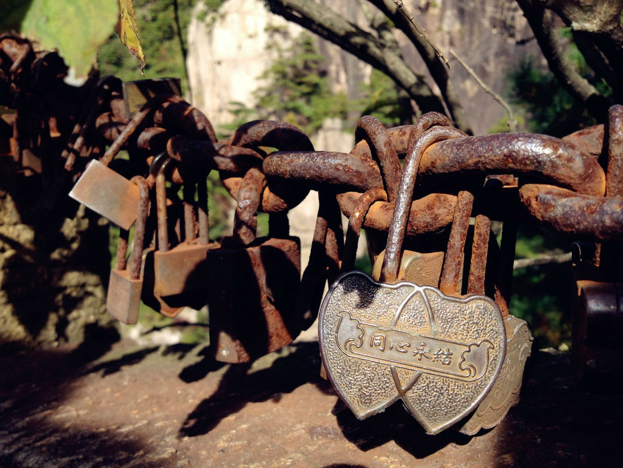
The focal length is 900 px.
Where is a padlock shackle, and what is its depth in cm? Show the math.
Location: (407, 195)
Opposite edges: (381, 281), (432, 127)
Apparent size = sqrt((432 - 381)^2 + (281 - 127)^2) = 162 px
Actual size ≈ 5.2 cm
Distance from the camera = focal length * actual size / apparent size = 900 * 5.2 / 162 = 28.9 cm
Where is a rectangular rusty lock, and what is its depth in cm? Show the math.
Location: (129, 267)
Opposite edges: (121, 321), (143, 178)
Apparent size = sqrt((143 - 121)^2 + (321 - 178)^2) = 145 px
Actual size ≈ 6.4 cm
Distance from the camera = focal length * actual size / apparent size = 900 * 6.4 / 145 = 39.7 cm
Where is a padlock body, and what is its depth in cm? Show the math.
Location: (253, 298)
Opposite edges: (236, 362), (267, 238)
Apparent size = sqrt((267 - 236)^2 + (362 - 238)^2) = 128 px
Actual size ≈ 5.0 cm
Distance from the camera = focal length * actual size / apparent size = 900 * 5.0 / 128 = 35.2 cm
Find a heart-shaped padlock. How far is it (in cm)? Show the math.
Location: (409, 332)
Opposite edges: (414, 139), (429, 432)
Apparent size = sqrt((429 - 414)^2 + (432 - 139)^2) = 293 px
Actual size ≈ 9.3 cm
Distance from the camera = focal length * actual size / apparent size = 900 * 9.3 / 293 = 28.6 cm
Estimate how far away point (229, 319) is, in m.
0.354
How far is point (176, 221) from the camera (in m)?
0.422
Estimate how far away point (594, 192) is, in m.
0.266
